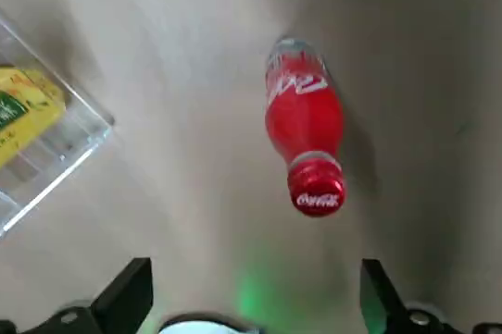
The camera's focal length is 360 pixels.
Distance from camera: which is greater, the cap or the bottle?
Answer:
The bottle.
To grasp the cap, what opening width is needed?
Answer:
Approx. 2.7 centimetres.
